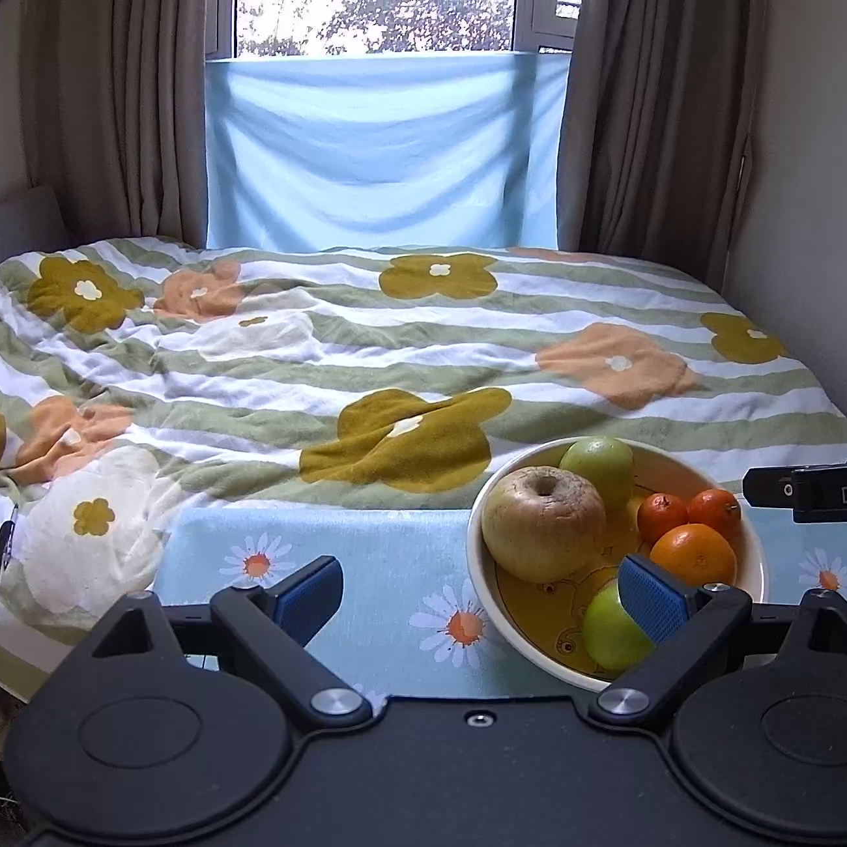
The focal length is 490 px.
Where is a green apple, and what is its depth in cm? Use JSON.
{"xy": [598, 460], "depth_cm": 32.5}
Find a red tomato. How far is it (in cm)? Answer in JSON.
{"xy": [659, 513], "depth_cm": 31.7}
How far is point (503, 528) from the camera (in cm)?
27.0
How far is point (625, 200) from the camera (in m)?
1.28
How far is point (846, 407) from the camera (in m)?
0.91
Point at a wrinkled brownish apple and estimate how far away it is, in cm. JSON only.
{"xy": [544, 518], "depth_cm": 26.3}
